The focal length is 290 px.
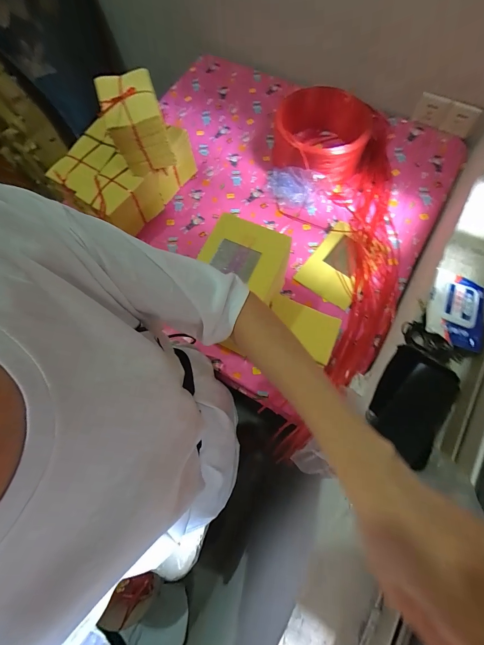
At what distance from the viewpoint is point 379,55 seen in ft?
3.158

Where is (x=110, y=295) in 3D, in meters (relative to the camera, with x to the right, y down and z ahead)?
(-0.115, -0.024, 0.252)

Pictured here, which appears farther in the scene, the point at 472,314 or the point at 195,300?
the point at 472,314

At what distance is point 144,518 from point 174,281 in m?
0.201

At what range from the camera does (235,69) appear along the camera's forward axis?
1.014m

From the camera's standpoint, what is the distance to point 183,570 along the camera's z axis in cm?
73.3

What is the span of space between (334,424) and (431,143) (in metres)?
0.989

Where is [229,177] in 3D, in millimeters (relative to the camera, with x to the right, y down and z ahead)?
(-39, -460, 911)

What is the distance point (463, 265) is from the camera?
1.955 feet

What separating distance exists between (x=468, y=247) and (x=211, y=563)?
1.400 metres

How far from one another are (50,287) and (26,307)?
2.4cm

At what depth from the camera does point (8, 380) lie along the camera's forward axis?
0.528 ft

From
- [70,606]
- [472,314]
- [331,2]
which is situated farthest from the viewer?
[331,2]

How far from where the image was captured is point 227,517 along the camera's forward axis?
1138mm

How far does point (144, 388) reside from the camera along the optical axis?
23.9cm

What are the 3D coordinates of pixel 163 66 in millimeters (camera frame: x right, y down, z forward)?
(-329, -1075, 1210)

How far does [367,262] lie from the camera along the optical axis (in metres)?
0.748

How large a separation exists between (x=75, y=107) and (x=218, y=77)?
661 millimetres

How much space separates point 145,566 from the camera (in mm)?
392

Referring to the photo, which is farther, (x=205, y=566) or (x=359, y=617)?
(x=205, y=566)

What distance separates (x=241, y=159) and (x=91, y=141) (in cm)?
43.1

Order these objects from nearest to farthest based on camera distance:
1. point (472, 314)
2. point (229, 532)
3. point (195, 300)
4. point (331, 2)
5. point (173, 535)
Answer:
point (195, 300)
point (173, 535)
point (472, 314)
point (331, 2)
point (229, 532)

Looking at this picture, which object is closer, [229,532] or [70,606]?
[70,606]
